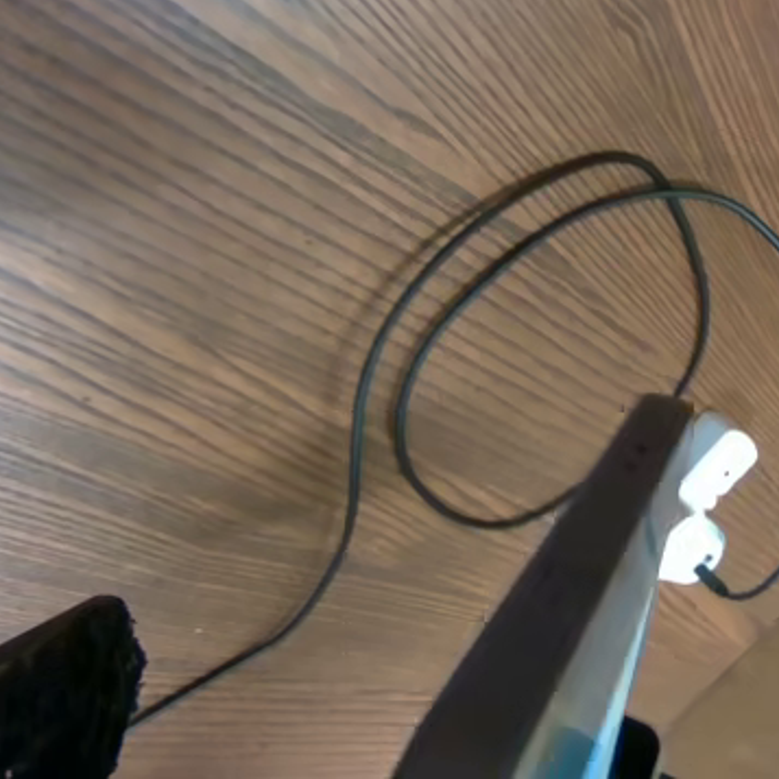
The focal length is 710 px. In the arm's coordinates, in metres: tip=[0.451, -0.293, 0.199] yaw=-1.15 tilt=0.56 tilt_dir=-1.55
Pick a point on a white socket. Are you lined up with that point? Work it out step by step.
White socket: at (714, 461)
Where the gripper would land: (181, 159)
Offset right in the image ≈ 0.272 m
Offset up in the image ≈ -0.238 m
Image right, in the arm's axes = (cos(yaw), sin(yaw)) = (cos(-1.15), sin(-1.15)) = (0.408, -0.913)
Image up, in the arm's axes = (-sin(yaw), cos(yaw)) = (0.913, 0.408)
Move = offset right × image right + offset up × image up = 0.272 × (0.408, -0.913) + (-0.238) × (0.913, 0.408) = (-0.106, -0.345) m
New position = tip + move = (0.451, -0.293) + (-0.106, -0.345) = (0.345, -0.638) m
Distance to move = √((-0.106)² + (-0.345)²) = 0.361 m
Lined up (within 0.02 m)? 0.361 ≥ 0.02, so no
